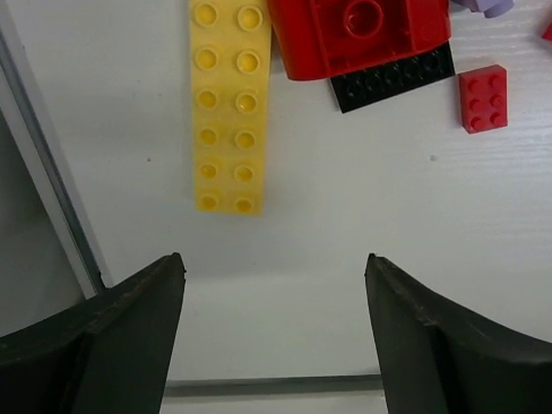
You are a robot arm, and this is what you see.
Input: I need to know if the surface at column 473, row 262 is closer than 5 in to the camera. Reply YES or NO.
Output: NO.
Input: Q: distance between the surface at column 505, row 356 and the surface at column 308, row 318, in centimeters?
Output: ~19.4 cm.
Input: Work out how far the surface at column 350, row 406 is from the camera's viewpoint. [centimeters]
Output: ~27.6 cm.
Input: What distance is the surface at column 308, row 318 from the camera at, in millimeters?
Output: ~251 mm.
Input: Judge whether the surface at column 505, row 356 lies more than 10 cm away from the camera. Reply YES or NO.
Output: NO.
